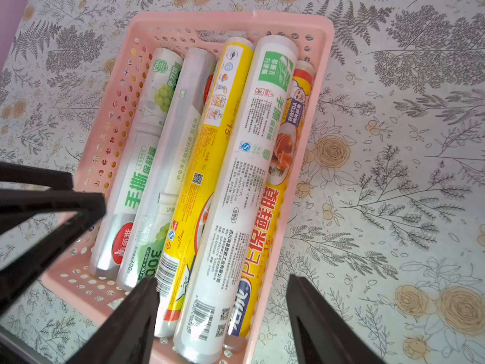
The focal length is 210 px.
Operator: Closer to the TCP: the white roll @ (134, 188) or the plastic wrap @ (236, 180)?
Robot: the plastic wrap
Operator: How far in front of the end effector tip, along its axis, is the yellow roll @ (266, 233)?
Robot: 11.8 cm
Operator: To grab the yellow roll @ (266, 233), do I steer left or right?
Robot: right
